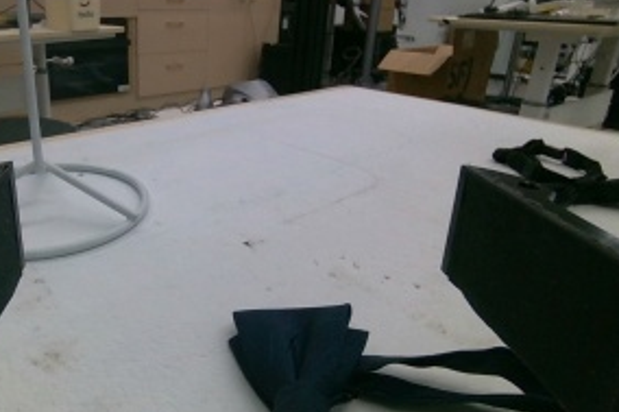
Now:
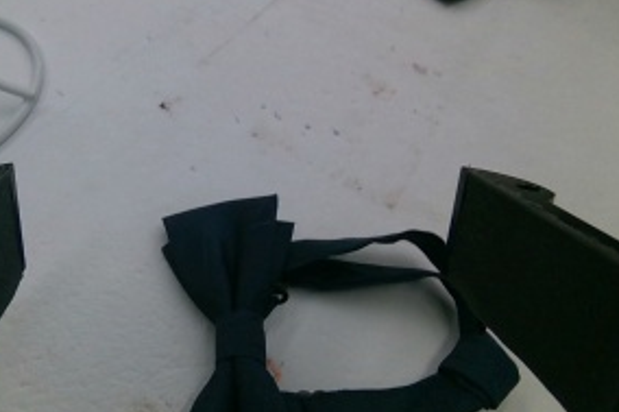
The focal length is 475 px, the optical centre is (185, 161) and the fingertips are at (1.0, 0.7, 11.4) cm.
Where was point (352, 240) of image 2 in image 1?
[427, 357]
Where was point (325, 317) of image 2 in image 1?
out of view
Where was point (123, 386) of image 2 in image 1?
out of view
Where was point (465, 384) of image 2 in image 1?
out of view
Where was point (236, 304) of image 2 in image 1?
[299, 380]
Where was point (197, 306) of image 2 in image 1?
[256, 393]
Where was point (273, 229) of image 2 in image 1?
[344, 331]
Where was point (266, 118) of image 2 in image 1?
[345, 266]
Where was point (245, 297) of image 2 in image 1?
[309, 377]
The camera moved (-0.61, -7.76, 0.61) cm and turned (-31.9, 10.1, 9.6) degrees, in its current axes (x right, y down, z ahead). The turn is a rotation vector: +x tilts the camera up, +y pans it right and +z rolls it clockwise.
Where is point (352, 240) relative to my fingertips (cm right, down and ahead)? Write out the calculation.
Match in image 1: (427, 357)
Lens distortion: small
Corrected for the turn = (427, 357) rotated by (31.9, -10.1, -9.6) degrees = (325, 47)
Parallax in y = 47 - 240 = -193 px
Pixels from centre = 47 - 161 = -114 px
Depth = (focal length * move down - pixels from centre * move ahead) / parallax = (475 * (-7.76) - (-114) * 0.61) / (-193) = (-3686 - (-69.54)) / (-193) = -3616.46 / (-193) = 18.7 cm
Right of the camera = (x - centre x) * depth / focal length = (352 - 185) * 18.7 / 475 = 6.6 cm
Down from the camera = (y - centre y) * depth / focal length = (240 - 161) * 18.7 / 475 = 3.1 cm
From the fingertips = (right, down, depth) - fingertips = (6.6, 3.1, 18.7) - (1.0, 0.7, 11.4) = (5.6, 2.4, 7.3) cm
Would the fingertips close on that exact spot? no
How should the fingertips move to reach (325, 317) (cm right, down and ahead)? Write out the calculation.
Match in image 1: out of view, so can't triangulate
Depth ≈ 18.2 cm
Right of the camera = (x - centre x) * depth / focal length = (325 - 185) * 18.2 / 475 = 5.4 cm
Down from the camera = (y - centre y) * depth / focal length = (317 - 161) * 18.2 / 475 = 6.0 cm
From the fingertips = (right, down, depth) - fingertips = (5.4, 6.0, 18.2) - (1.0, 0.7, 11.4) = (4.4, 5.3, 6.8) cm
Would the fingertips close on that exact spot? no
